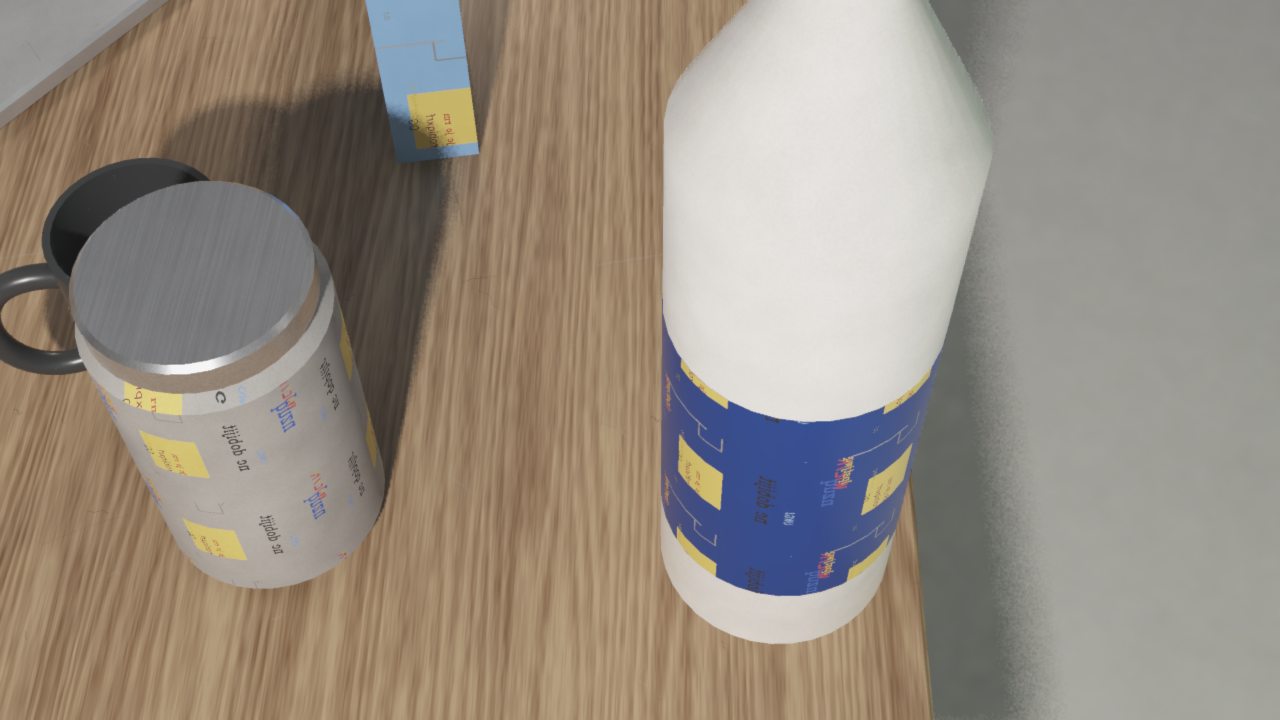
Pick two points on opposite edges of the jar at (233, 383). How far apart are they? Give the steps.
Physical size ≈ 8.2 cm
Opposite edges: (124, 440), (345, 326)
Apparent size = √((345 - 124)² + (440 - 326)²) = 249 px
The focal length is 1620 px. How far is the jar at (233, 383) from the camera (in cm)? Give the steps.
Depth = focal length × physical size / apparent size = 1620 × 8.2 / 249 = 53.3 cm
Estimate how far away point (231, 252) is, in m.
0.518
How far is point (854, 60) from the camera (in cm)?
38.4
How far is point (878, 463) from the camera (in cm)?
50.5
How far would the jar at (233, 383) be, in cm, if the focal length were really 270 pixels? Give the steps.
Depth = focal length × physical size / apparent size = 270 × 8.2 / 249 = 8.9 cm
